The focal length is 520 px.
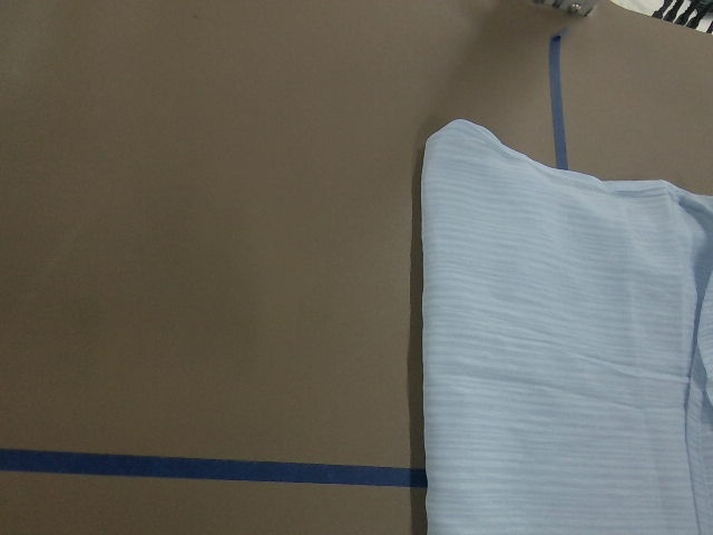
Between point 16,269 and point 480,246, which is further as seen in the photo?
point 480,246

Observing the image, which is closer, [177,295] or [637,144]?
[177,295]

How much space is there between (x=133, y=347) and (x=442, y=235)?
0.655 feet

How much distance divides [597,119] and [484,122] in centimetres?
10.3

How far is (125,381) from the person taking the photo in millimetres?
270

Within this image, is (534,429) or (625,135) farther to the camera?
(625,135)

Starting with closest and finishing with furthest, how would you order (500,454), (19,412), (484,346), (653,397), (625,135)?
(19,412) < (500,454) < (484,346) < (653,397) < (625,135)

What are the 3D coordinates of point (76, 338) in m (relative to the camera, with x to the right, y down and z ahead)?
(-0.147, 0.035, 0.270)

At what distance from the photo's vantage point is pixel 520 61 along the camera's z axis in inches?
16.18

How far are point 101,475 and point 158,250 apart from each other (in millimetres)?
120

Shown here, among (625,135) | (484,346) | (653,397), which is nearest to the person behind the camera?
(484,346)

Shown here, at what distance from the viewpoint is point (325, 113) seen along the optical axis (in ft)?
1.154

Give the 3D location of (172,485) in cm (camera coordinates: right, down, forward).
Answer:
(-9.3, 10.8, 26.0)

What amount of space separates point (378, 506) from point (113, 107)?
279 millimetres

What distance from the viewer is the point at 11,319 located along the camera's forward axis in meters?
0.265

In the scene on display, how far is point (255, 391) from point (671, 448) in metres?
0.271

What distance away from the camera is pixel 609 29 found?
17.68 inches

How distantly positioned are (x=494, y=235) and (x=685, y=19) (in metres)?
0.433

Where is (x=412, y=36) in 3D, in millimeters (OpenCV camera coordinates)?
(42, -177, 391)

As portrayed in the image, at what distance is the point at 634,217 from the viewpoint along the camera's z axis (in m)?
0.392

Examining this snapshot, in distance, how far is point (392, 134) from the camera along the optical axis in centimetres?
36.0

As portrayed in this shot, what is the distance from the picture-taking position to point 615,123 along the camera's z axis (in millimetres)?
417

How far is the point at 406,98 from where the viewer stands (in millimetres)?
372
